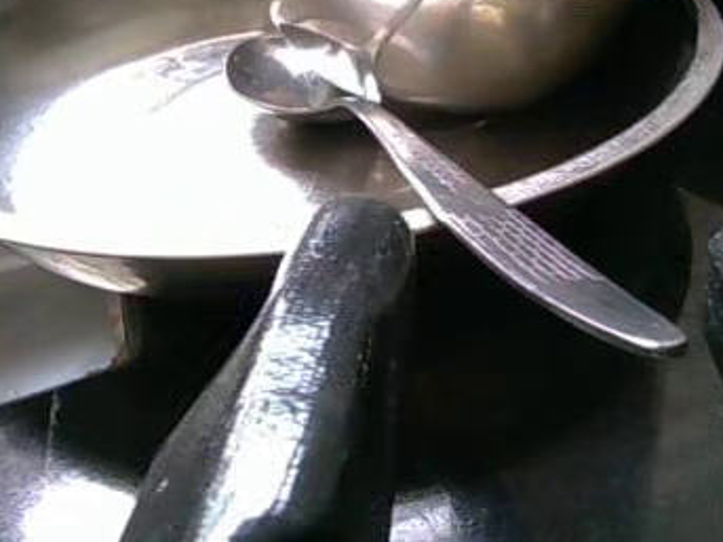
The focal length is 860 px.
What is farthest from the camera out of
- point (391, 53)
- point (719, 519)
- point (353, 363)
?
point (391, 53)

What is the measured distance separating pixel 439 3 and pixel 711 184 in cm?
7.7

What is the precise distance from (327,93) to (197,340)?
2.85 inches

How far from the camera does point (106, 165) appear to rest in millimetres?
211

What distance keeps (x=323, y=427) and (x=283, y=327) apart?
0.01 m

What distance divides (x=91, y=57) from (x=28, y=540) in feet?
0.50

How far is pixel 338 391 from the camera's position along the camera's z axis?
6.5 cm

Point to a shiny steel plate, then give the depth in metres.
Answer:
(41, 114), 0.223 metres

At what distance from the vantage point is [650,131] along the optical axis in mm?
152

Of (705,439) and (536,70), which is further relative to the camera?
(536,70)

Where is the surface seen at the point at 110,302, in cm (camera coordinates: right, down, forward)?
(-5.2, 0.6, 18.2)

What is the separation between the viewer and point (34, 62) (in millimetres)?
234

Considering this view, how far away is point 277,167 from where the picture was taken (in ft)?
0.69

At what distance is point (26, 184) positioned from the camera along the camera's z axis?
0.20 m

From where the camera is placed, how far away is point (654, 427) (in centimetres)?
13.6

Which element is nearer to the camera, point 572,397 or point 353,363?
point 353,363

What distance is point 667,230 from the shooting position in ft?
0.59

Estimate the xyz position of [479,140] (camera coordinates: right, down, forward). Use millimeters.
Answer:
(30, -33, 210)
